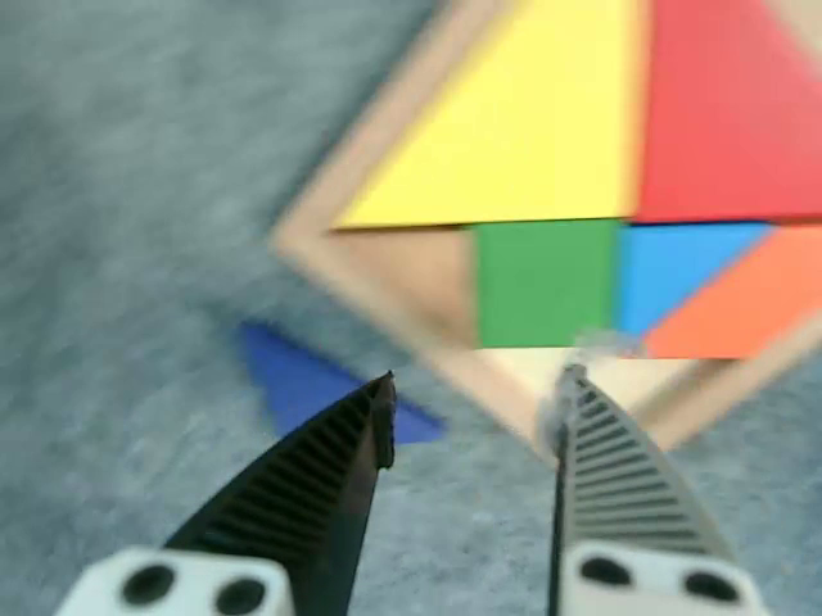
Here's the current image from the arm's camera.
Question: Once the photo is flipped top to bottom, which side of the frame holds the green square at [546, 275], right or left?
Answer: Right.

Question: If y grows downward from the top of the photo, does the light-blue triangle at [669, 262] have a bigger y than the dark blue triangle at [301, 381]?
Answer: No.

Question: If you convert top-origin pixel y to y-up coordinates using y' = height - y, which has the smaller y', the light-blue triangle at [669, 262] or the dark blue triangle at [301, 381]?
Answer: The dark blue triangle.

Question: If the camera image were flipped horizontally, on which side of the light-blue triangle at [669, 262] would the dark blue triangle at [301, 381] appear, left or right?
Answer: Right.

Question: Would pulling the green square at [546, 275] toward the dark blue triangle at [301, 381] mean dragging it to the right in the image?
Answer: No.

